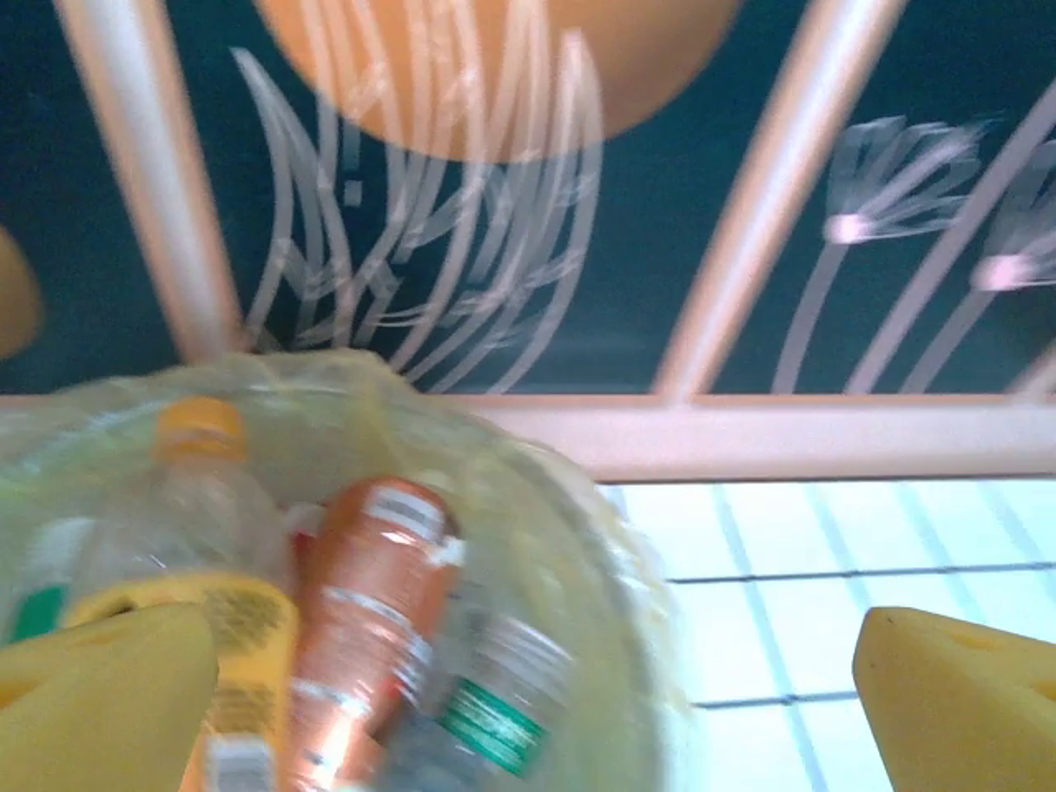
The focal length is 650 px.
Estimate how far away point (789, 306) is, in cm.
47.6
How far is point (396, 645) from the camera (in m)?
0.233
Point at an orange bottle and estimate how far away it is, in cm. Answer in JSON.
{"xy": [383, 565], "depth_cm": 24.7}
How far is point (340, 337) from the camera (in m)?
0.447
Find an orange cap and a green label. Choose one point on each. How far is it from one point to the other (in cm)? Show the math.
Orange cap: at (200, 424), depth ≈ 25.1 cm
Green label: at (497, 733), depth ≈ 23.3 cm
Difference in the image plane ≈ 16.0 cm
Depth difference = 25.1 - 23.3 = 1.8 cm
Distance = sqrt(difference in the image plane^2 + depth difference^2) = sqrt(16.0^2 + 1.8^2) = 16.1 cm
